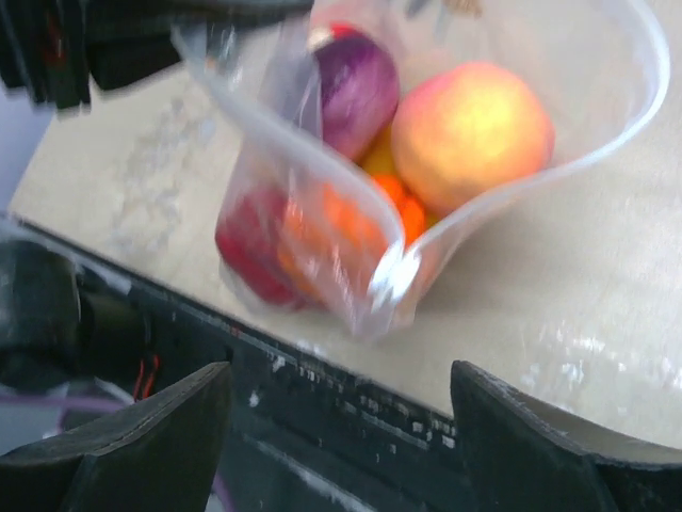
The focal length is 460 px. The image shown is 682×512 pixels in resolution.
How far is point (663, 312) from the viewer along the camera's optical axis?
26.3 centimetres

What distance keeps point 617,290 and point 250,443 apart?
10.34 inches

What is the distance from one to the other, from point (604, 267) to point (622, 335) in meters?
0.042

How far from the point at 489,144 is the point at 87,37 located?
0.148 m

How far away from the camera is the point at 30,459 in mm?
65

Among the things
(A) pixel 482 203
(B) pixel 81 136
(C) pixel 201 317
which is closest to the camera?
(A) pixel 482 203

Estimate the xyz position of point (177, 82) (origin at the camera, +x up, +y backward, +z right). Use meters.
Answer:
(0.177, -0.474, -0.167)

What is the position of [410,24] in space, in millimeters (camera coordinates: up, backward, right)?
(193, -385, 58)

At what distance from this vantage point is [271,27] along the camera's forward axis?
0.545ft

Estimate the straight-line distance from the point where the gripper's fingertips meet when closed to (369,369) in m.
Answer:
0.179

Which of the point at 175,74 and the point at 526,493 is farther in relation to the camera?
the point at 175,74

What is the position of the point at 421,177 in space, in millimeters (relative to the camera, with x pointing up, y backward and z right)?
(35, -208, 36)

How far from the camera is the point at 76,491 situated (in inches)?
2.49

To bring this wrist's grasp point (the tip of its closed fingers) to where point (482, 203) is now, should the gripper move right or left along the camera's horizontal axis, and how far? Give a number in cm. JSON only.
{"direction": "right", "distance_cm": 6.1}

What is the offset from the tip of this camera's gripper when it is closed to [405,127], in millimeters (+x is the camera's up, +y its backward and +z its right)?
(96, -66, 31)

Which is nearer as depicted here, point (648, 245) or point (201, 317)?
point (648, 245)

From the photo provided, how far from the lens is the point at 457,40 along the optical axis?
14.37 inches

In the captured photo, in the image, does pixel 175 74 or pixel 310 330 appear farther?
pixel 175 74

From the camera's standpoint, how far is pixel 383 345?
320 mm

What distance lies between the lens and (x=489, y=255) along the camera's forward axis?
1.014 ft

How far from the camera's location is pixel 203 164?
0.429 m

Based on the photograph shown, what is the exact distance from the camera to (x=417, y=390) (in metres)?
0.303

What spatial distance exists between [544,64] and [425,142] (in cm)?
19.1

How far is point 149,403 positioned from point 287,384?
0.781 feet

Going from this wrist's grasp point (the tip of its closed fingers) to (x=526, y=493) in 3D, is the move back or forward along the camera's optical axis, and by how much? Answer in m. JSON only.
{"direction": "back", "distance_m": 0.058}

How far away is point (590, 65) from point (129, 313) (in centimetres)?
39.2

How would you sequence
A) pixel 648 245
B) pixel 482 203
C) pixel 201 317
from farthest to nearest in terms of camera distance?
pixel 201 317 → pixel 648 245 → pixel 482 203
